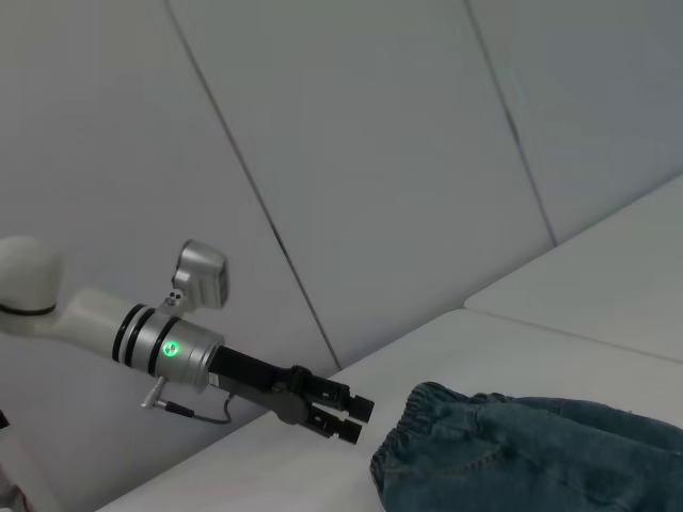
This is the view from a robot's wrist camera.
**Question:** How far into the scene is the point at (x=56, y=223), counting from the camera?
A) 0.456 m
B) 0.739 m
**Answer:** B

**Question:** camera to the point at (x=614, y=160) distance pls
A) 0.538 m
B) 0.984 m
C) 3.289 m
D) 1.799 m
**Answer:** B

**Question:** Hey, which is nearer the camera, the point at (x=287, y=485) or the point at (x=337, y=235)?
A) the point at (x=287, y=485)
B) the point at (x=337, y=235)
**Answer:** A

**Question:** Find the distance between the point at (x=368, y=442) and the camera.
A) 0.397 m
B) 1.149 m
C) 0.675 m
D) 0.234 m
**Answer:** C

